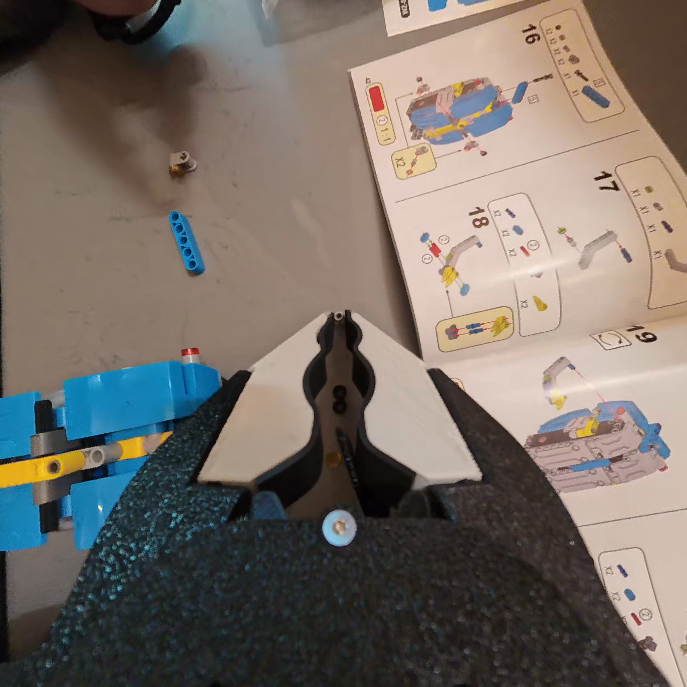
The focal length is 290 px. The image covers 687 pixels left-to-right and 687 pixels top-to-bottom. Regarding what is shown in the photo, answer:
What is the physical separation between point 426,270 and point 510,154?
0.08 m

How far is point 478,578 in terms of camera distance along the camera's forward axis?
0.149 ft

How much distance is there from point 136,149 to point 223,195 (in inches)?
2.83

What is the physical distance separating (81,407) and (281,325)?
9.2cm

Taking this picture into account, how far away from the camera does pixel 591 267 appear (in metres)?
0.13

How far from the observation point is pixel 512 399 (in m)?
0.13

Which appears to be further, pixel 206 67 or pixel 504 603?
pixel 206 67

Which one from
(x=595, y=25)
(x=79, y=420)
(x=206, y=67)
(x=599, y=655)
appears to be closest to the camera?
(x=599, y=655)

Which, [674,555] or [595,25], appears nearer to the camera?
[674,555]

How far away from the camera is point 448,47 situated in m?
0.17

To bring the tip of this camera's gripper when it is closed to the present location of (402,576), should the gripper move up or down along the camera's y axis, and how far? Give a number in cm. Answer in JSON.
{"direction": "down", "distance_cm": 5.2}

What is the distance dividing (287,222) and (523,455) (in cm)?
16.1

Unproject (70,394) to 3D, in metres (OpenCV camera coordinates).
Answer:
(-0.108, 0.020, 0.114)

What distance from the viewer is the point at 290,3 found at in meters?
0.18

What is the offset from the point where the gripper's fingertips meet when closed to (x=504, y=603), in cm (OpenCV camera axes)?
(2.5, 5.4, -10.9)

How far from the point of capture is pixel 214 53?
0.19 meters

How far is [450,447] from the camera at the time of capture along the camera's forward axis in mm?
70

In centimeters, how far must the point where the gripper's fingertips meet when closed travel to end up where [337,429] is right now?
6.1

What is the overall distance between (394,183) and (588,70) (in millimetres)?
113

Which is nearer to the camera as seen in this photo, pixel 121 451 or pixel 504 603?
pixel 504 603

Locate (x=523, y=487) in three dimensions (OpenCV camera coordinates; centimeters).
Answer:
(3.9, 3.1, 6.2)

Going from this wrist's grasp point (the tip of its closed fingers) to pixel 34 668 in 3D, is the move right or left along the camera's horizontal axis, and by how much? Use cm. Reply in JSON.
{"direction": "left", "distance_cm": 4.3}

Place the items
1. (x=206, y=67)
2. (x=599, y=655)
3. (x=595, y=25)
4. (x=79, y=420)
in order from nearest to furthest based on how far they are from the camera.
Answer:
(x=599, y=655) < (x=79, y=420) < (x=595, y=25) < (x=206, y=67)

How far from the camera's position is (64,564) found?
167mm

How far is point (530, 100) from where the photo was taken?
15.2cm

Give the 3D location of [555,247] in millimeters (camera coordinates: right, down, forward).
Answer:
(97, -44, 131)

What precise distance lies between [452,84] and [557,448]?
196 mm
